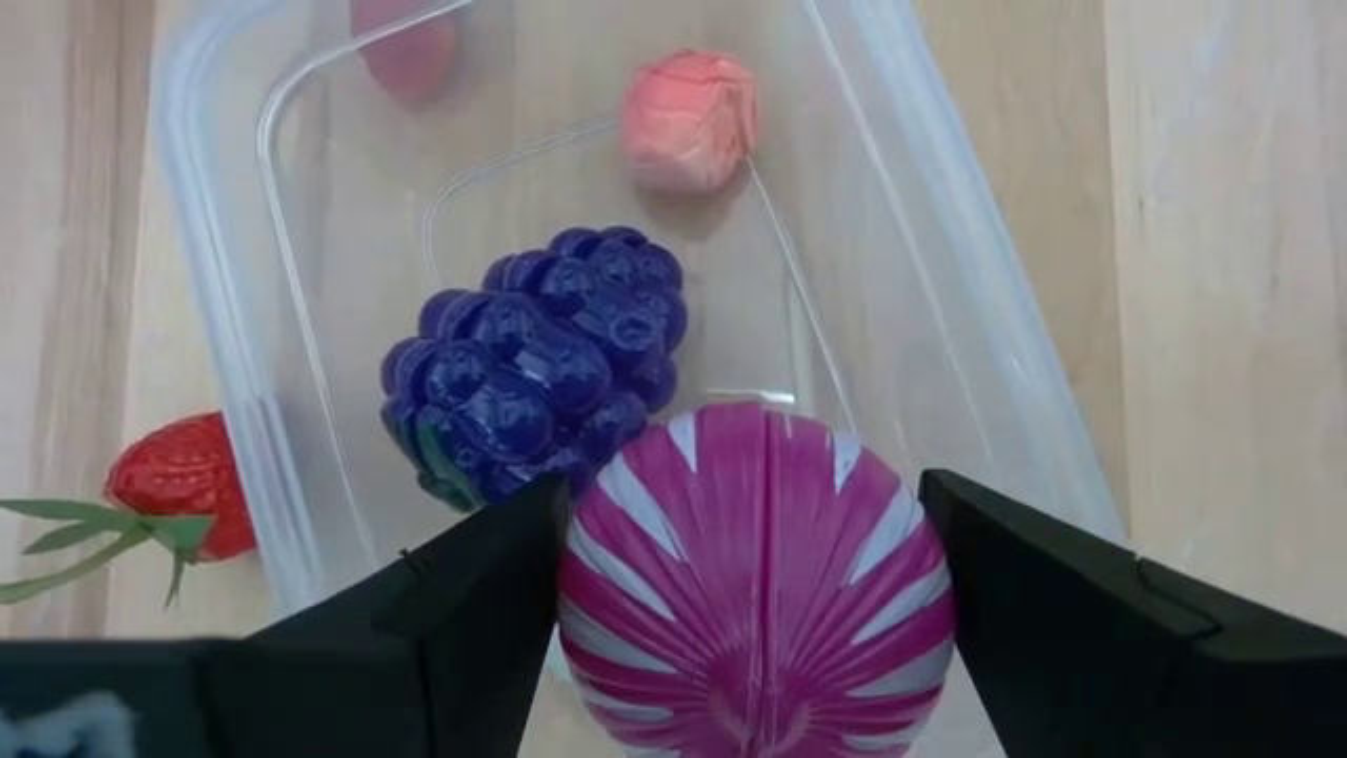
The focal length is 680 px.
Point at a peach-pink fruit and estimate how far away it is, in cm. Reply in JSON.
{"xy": [689, 121], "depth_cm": 13.2}
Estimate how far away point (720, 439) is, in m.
0.09
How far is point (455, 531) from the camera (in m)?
0.08
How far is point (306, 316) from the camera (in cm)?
16.2
